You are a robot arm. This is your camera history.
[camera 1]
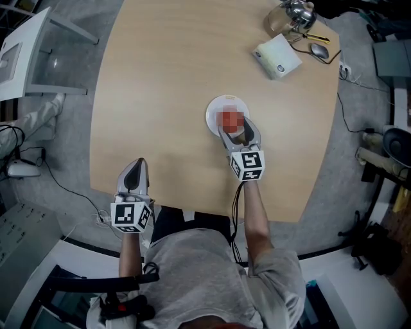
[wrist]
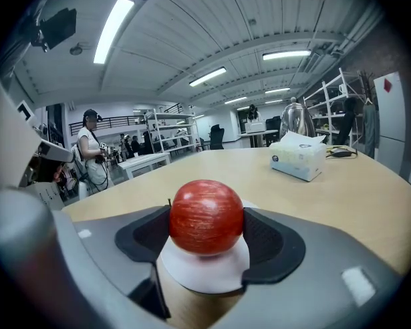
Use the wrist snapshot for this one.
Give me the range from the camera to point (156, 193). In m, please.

around 0.29 meters

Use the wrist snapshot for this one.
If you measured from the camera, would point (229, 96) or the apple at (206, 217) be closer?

the apple at (206, 217)

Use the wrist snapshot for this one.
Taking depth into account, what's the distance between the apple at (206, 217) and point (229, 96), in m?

around 5.73 meters

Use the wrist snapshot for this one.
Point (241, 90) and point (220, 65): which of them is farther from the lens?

point (241, 90)

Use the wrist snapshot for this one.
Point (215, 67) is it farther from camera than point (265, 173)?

yes

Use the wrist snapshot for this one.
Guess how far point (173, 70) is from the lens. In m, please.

around 2.02 meters

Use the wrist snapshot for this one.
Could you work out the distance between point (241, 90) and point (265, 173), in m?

around 5.30 meters

